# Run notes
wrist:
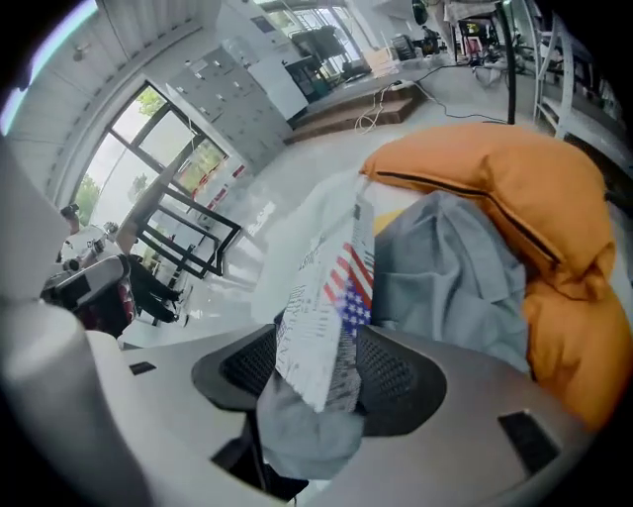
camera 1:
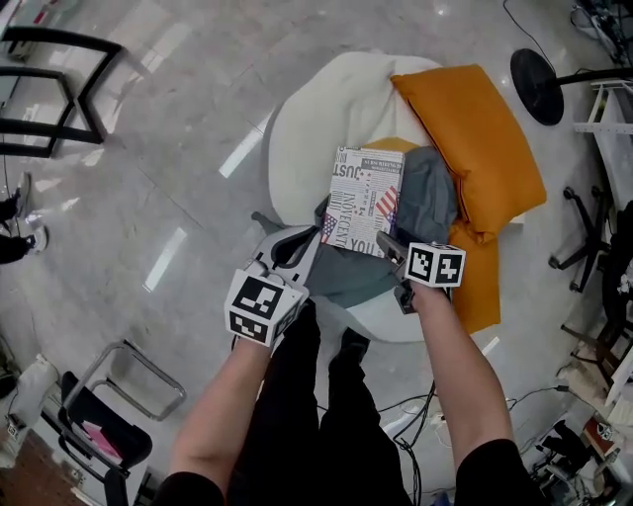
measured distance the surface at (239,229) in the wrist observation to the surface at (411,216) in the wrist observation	1.4 m
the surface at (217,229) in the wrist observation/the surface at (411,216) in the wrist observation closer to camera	the surface at (411,216) in the wrist observation
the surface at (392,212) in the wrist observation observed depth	0.3 m
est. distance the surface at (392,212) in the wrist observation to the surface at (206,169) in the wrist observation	3.1 m
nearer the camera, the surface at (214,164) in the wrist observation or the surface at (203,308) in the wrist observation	the surface at (203,308) in the wrist observation
